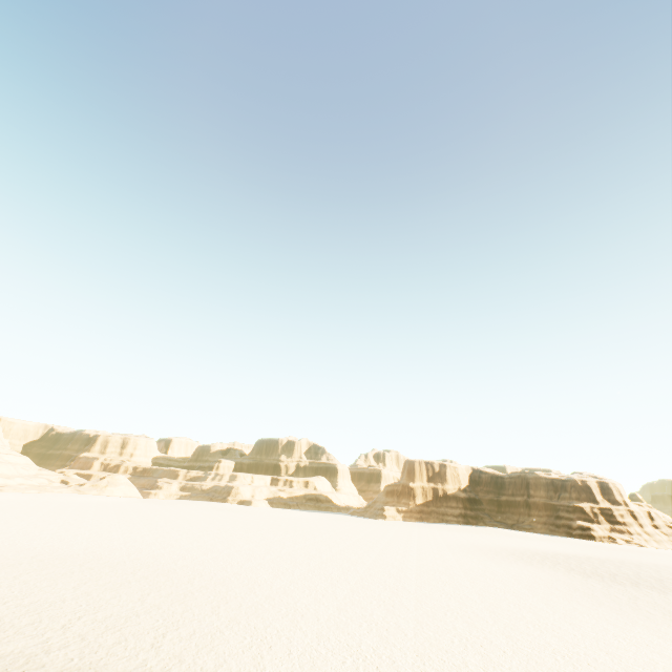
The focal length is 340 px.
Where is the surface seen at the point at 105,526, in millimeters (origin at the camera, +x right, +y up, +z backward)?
(-24501, -20259, -35719)

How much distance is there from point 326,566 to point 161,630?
51.5 feet

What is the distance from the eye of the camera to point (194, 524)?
44.0 metres

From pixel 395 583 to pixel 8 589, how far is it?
2037cm

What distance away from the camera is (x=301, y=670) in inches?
406

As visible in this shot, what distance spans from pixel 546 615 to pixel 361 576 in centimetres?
1084

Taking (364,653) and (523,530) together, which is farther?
(523,530)

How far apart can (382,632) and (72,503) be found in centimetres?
6810

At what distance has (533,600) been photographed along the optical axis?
2077 cm

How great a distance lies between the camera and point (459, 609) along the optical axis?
17625 millimetres

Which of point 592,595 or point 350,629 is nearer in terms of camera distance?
point 350,629

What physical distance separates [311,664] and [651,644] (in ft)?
51.9

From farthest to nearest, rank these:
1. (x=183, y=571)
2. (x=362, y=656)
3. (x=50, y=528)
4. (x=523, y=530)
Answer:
1. (x=523, y=530)
2. (x=50, y=528)
3. (x=183, y=571)
4. (x=362, y=656)

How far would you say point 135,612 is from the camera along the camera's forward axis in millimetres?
13648

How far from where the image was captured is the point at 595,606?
2052 centimetres

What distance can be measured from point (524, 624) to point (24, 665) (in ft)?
64.3

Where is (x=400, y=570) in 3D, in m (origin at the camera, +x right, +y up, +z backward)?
(5.01, -18.21, -26.08)

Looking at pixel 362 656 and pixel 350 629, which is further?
pixel 350 629

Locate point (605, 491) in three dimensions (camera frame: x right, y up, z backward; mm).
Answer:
(61871, -35820, -77188)

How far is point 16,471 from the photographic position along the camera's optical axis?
7856cm

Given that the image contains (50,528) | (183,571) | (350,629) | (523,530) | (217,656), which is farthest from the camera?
(523,530)

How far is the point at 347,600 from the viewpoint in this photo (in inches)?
693

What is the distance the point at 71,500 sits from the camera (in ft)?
208
